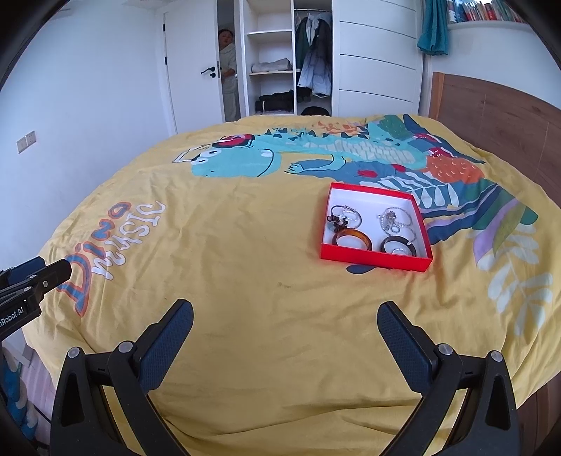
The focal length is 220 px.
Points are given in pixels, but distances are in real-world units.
pixel column 99, row 238 → pixel column 113, row 327 length: 30.6 centimetres.
viewer distance to pixel column 341, row 210: 46.0 centimetres.
dist pixel column 157, row 120 to pixel column 206, row 101: 64.4 centimetres.
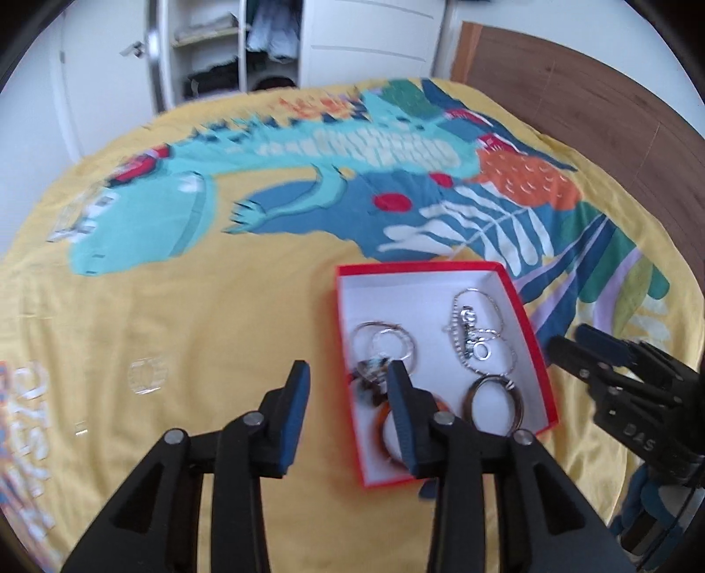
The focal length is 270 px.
pixel column 283, row 286 → pixel column 291, row 197 length: 16.7 centimetres.
viewer distance to pixel column 349, row 68: 100.3 centimetres.
dist pixel column 349, row 68 to pixel column 185, row 324: 141.5 centimetres.
